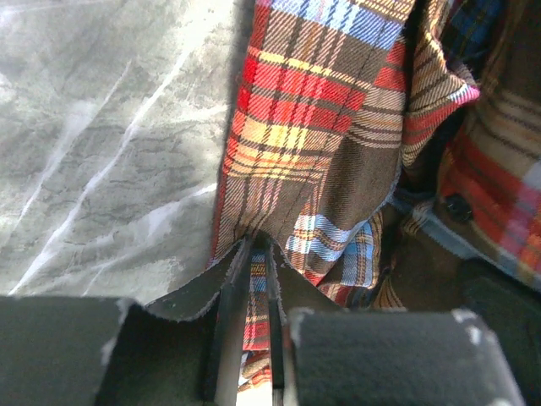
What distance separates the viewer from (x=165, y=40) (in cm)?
8.8

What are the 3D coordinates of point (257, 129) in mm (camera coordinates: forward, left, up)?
(108, 4, 25)

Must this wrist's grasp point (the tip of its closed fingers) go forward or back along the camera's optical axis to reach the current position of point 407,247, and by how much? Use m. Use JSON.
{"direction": "forward", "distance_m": 0.028}

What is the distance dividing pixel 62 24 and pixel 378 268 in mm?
175

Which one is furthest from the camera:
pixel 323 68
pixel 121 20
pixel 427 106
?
pixel 427 106

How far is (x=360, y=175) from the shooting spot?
14.7cm

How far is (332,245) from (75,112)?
123 mm

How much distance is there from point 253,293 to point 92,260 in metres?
0.071

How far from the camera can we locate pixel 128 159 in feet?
0.321

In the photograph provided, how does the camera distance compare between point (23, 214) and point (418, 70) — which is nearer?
point (23, 214)

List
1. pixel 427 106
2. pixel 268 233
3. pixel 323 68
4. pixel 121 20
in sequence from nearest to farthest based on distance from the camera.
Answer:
pixel 121 20, pixel 323 68, pixel 427 106, pixel 268 233

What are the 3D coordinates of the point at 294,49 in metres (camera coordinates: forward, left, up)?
(0.095, -0.007, 0.045)

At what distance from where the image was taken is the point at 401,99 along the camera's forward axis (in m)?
0.131

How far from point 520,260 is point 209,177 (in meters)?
0.118

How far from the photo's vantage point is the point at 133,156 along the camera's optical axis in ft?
0.323

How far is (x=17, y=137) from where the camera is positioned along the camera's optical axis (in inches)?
3.05

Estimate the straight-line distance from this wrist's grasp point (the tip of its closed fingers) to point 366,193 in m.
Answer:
0.057

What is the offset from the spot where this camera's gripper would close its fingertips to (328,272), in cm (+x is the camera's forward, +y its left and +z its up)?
(3.5, -3.9, -2.0)

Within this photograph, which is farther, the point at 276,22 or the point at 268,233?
the point at 268,233

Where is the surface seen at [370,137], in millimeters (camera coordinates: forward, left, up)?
(138, -43, 28)

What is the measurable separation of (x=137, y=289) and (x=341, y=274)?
0.106 metres

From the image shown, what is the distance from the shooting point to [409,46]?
0.118m

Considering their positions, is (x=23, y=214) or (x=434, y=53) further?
(x=434, y=53)

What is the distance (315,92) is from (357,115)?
3.1 cm

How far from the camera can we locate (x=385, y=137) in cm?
14.1

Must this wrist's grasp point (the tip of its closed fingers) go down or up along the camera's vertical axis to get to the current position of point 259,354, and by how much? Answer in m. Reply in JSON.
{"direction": "down", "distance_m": 0.068}

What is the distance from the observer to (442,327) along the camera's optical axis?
0.104 feet
